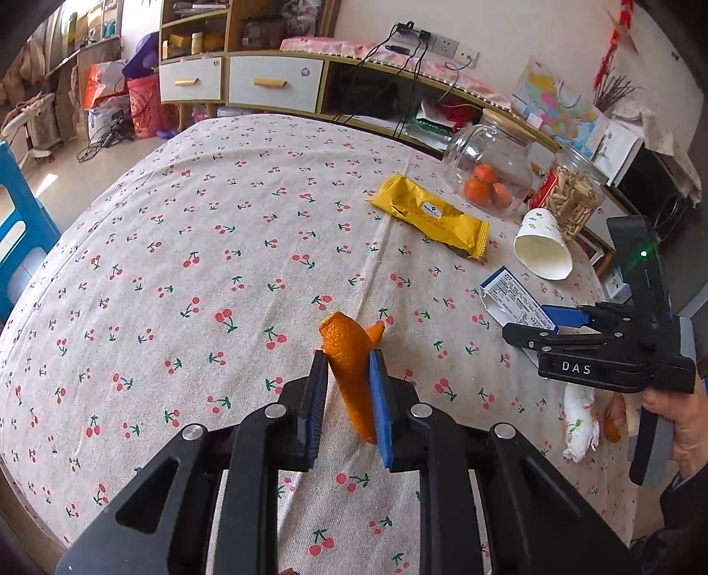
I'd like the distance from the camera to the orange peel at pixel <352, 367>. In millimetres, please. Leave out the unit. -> 118
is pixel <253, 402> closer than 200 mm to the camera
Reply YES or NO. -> YES.
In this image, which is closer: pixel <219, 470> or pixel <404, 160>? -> pixel <219, 470>
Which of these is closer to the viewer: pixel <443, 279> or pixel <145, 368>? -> pixel <145, 368>
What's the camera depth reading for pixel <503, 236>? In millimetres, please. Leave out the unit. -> 302
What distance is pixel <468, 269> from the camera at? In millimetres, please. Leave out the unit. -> 250
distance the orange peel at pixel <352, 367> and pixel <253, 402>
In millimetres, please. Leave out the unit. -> 68
